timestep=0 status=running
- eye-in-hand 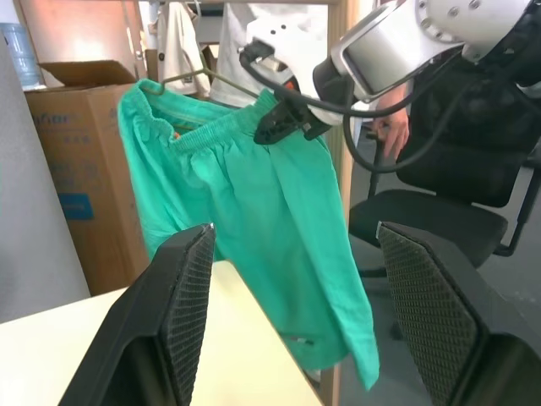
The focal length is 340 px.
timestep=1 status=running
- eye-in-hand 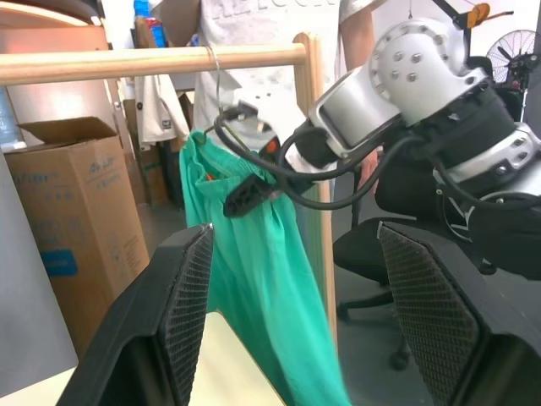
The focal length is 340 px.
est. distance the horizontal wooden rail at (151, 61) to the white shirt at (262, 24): 0.513m
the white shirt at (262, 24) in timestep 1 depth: 0.782m
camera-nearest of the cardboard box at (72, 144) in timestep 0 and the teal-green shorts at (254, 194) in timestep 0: The teal-green shorts
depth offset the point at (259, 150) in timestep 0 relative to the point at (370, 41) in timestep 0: 0.132m
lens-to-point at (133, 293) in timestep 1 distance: 0.068m
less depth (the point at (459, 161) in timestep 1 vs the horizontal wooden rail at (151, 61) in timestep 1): The point at (459, 161) in timestep 1
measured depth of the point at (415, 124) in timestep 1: 0.243m
